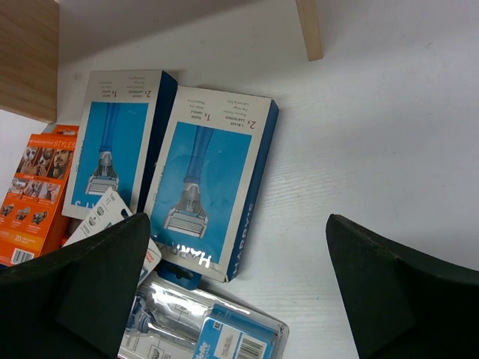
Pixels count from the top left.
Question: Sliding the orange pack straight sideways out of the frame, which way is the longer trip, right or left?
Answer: Right

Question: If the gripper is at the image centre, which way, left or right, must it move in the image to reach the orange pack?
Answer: Left

